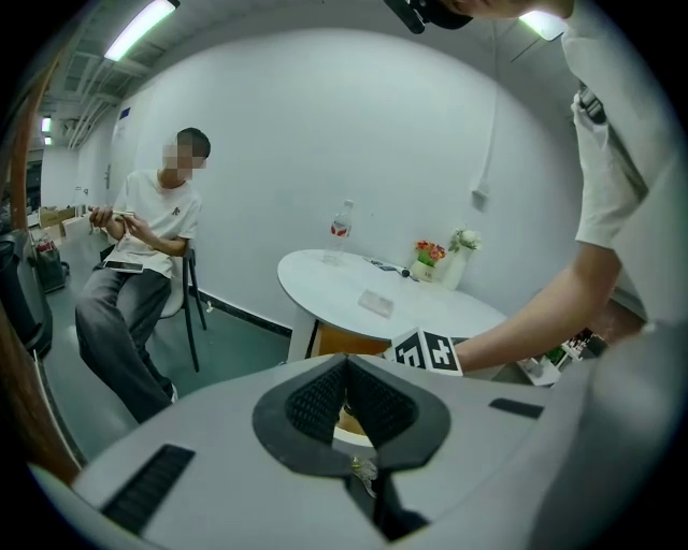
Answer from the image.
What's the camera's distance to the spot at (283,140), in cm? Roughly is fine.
70cm
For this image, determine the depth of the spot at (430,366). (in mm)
153mm
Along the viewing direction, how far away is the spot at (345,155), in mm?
709mm
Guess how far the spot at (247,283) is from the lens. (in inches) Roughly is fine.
40in
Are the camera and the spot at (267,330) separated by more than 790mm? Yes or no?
yes
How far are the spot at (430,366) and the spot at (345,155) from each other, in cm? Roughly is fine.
90cm
